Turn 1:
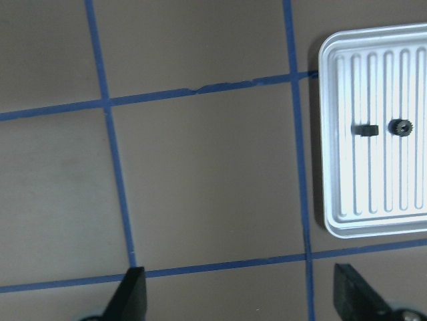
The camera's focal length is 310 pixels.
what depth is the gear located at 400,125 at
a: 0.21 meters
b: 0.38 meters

b

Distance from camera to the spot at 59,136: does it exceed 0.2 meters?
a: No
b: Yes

b

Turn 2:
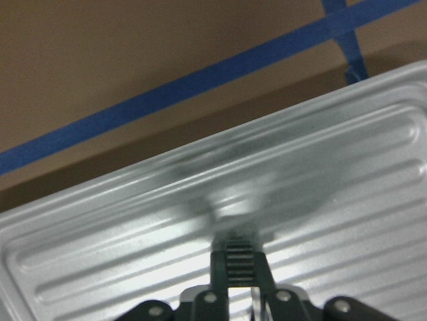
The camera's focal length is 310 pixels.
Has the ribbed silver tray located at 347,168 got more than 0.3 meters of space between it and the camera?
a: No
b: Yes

a

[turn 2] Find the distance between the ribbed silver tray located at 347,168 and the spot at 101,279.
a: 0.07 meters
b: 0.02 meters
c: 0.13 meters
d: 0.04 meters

c

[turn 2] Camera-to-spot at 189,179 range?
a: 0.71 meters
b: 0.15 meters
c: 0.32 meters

b

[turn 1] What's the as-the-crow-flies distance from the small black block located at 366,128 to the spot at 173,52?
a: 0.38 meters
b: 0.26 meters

b

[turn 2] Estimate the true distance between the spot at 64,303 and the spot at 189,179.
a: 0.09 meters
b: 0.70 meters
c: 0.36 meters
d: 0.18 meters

a

